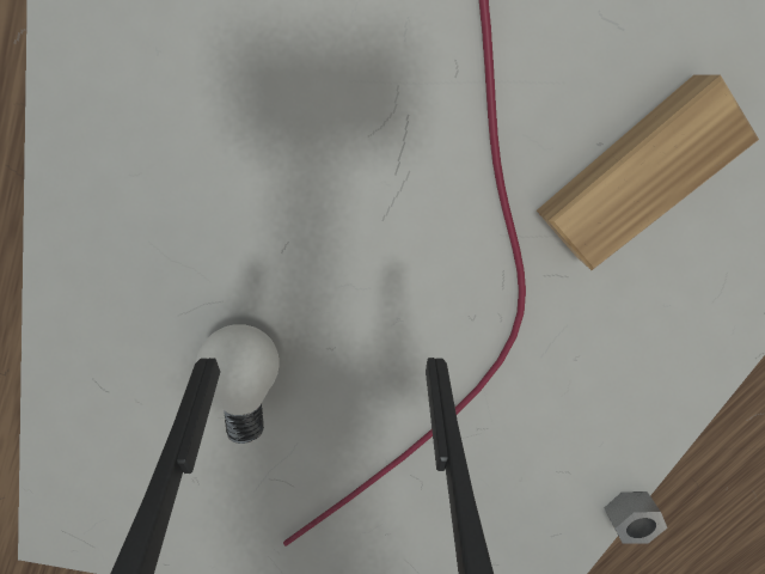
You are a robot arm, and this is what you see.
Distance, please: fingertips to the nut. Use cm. 23.0 centimeters away.
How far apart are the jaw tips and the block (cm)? That's about 13.9 centimeters.
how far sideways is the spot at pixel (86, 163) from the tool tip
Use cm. 9.8 centimeters to the left, roughly.
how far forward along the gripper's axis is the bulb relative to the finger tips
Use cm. The bulb is 4.0 centimeters ahead.
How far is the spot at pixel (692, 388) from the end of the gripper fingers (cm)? The spot at pixel (692, 388) is 21.1 centimeters away.
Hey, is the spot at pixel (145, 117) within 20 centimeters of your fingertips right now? yes
